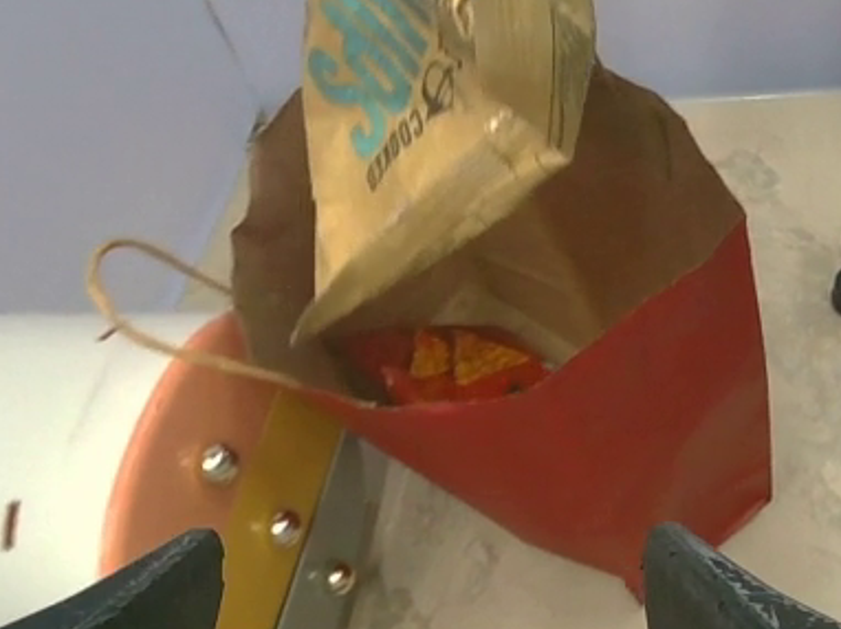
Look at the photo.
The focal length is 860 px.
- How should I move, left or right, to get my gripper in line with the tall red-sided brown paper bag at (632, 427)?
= right
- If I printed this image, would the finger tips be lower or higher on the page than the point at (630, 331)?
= lower
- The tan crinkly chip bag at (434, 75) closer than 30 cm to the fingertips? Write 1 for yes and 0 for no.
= 1
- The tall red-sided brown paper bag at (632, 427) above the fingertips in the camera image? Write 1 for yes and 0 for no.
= 1
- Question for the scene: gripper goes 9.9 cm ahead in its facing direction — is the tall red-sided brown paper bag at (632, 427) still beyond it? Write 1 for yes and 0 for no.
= 1
